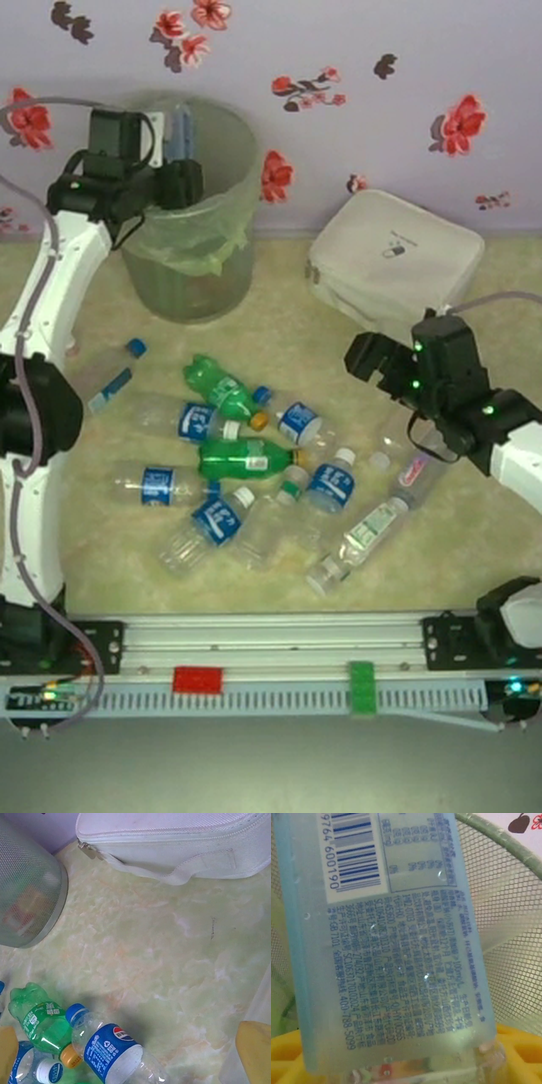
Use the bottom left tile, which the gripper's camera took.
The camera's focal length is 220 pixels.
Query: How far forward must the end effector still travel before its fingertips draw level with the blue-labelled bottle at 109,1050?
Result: approx. 9.8 cm
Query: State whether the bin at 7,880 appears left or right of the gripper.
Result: left
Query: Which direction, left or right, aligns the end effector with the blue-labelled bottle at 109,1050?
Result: left
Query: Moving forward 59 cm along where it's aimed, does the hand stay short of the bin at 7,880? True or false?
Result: false
